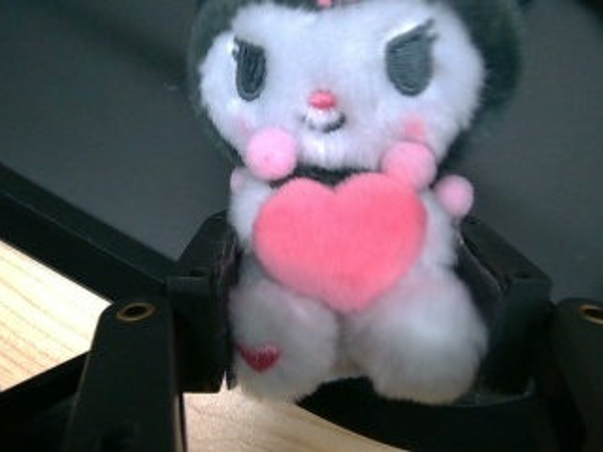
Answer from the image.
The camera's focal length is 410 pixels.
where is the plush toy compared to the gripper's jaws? the plush toy is between the two black gripper jaws.
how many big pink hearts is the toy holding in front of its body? just one
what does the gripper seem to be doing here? gripping a plush toy
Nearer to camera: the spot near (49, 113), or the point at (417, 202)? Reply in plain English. Of the spot near (49, 113) and the point at (417, 202), the lower depth value goes to the point at (417, 202).
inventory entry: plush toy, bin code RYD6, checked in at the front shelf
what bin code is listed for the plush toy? the bin code listed is RYD6.
